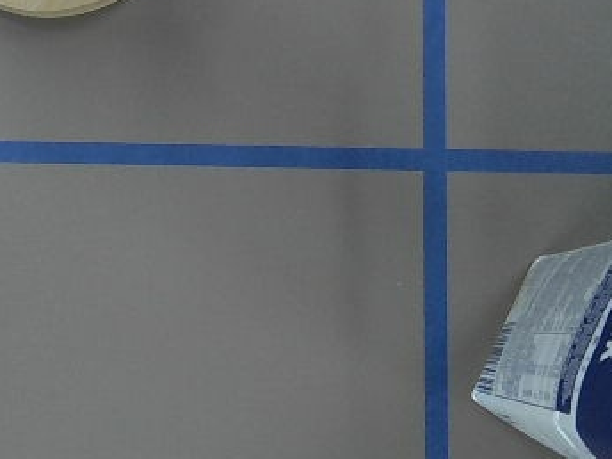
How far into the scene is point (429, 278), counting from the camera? Roughly 369 mm.
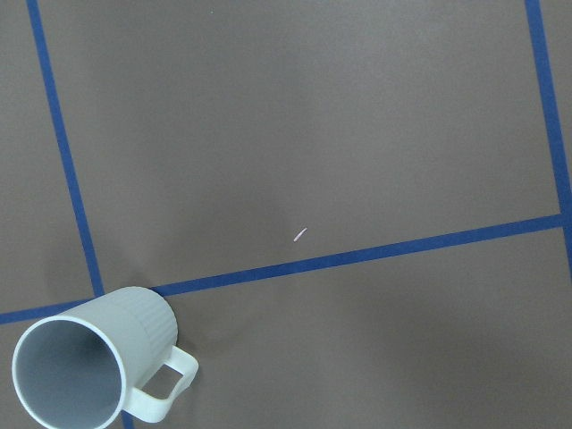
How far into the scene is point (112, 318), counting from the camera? Roughly 287 mm.
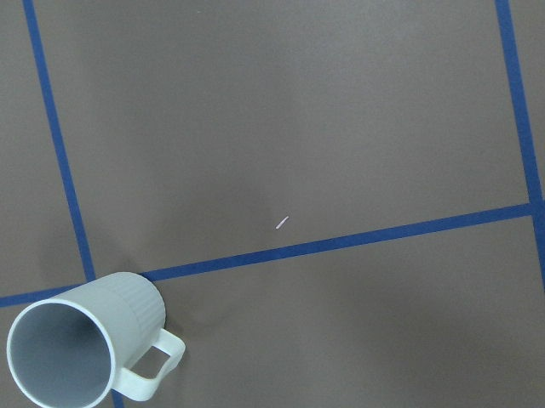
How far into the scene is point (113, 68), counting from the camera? Roughly 352 mm.
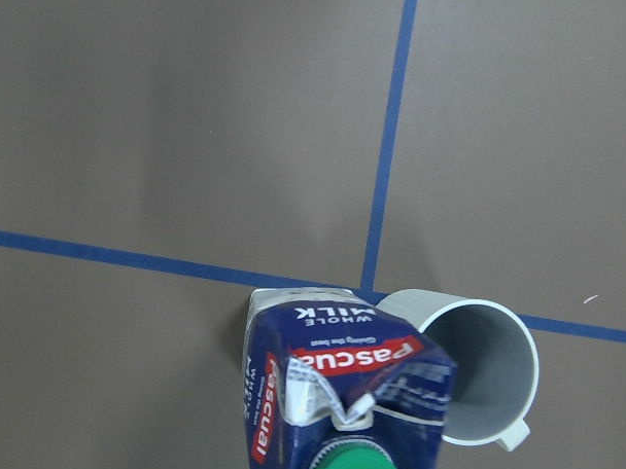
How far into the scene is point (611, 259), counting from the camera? Roughly 433 mm.
